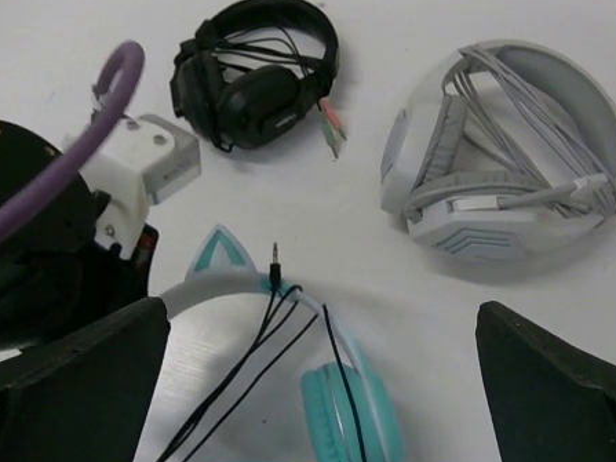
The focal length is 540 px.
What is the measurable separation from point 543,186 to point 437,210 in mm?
79

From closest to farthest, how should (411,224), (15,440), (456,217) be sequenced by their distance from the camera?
1. (15,440)
2. (456,217)
3. (411,224)

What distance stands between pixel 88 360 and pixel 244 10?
55.1 centimetres

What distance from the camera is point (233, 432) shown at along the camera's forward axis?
0.438 m

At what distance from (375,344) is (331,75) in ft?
0.858

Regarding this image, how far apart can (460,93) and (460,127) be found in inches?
2.44

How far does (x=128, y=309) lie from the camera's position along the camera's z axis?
0.444 ft

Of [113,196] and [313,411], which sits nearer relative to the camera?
[113,196]

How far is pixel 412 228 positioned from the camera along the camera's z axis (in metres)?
0.415

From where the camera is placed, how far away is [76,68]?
64.1 cm

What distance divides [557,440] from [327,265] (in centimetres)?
39.5

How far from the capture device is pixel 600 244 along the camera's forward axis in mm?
450

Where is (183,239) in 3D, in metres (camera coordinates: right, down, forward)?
(-0.117, 0.008, 0.521)

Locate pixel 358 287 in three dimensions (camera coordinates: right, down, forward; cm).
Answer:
(4.5, 4.9, 47.1)

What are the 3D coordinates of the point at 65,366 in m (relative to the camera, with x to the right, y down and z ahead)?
(-0.043, 0.024, 0.098)

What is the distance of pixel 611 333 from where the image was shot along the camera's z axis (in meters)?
0.419

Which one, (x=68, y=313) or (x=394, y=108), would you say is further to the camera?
(x=394, y=108)

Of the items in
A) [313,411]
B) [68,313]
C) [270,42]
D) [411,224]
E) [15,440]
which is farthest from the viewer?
[270,42]

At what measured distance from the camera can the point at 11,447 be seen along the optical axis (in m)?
0.082

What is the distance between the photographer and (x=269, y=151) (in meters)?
0.548

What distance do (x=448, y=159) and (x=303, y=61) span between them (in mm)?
190

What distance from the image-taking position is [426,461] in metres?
0.404

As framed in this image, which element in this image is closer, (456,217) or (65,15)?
(456,217)
